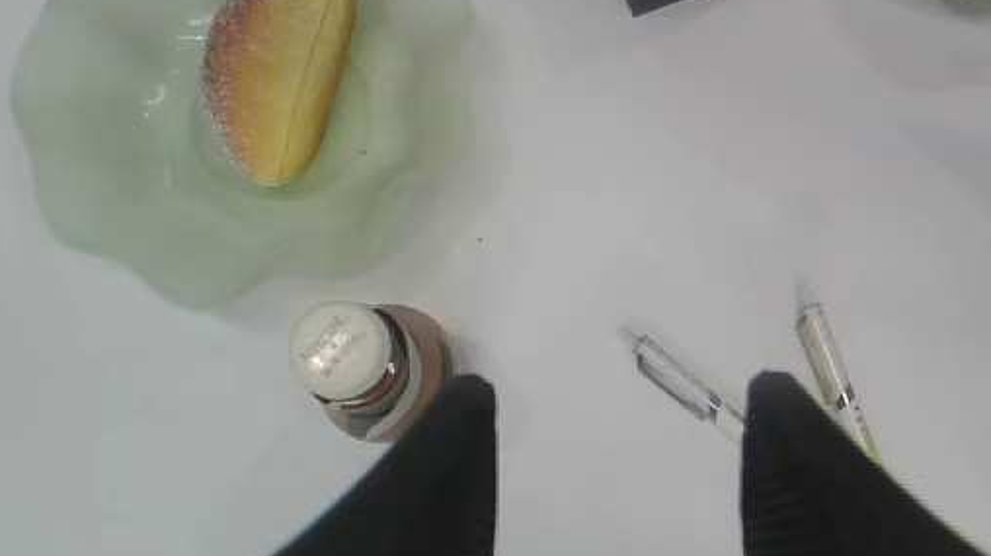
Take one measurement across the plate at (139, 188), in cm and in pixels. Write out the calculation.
Real span ≈ 20.6 cm
Edge pixels: (25, 136), (460, 38)
Span in the image = √((460 − 25)² + (136 − 38)²) = 446 px
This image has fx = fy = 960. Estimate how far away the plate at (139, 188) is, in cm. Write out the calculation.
Depth = focal length × real span ÷ span in the image = 960 × 20.6 ÷ 446 = 44.3 cm
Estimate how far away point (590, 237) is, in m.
0.50
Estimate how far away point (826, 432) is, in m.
0.10
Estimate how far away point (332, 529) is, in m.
0.08
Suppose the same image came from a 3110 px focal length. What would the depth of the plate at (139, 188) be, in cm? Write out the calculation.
Depth = focal length × real span ÷ span in the image = 3110 × 20.6 ÷ 446 = 143.6 cm
